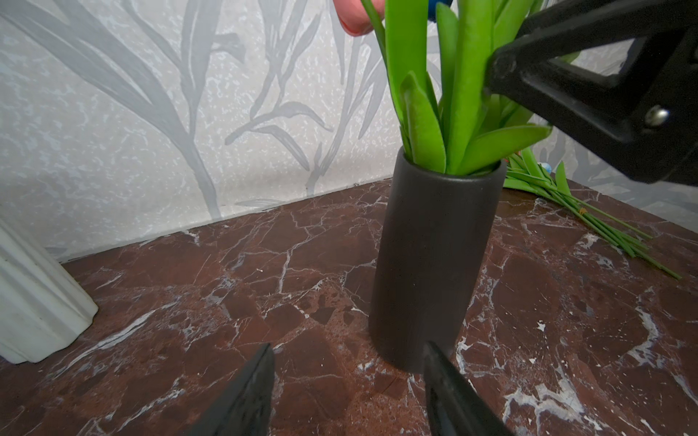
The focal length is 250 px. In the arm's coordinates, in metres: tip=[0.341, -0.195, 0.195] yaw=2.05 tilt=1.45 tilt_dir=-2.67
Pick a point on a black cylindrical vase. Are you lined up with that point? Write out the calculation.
Black cylindrical vase: pixel (430, 264)
Spot straight below the gripper: below the picture
Gap right in the picture: about 0.063 m
Gap up in the picture: about 0.080 m
Picture right, in the arm's axes = (cos(yaw), sin(yaw)) = (cos(2.05), sin(2.05)) = (-0.461, 0.887)
Picture up, in the arm's axes = (-sin(yaw), cos(yaw)) = (-0.887, -0.461)
Move = gap right * picture right + gap up * picture up = 0.063 * (-0.461, 0.887) + 0.080 * (-0.887, -0.461) = (-0.100, 0.019) m
Goal = tip + move = (0.341, -0.195) + (-0.100, 0.019) = (0.241, -0.176) m
Distance to move = sqrt((-0.100)^2 + 0.019^2) = 0.102 m
Lined up (within 0.02 m)? 0.102 >= 0.02, so no
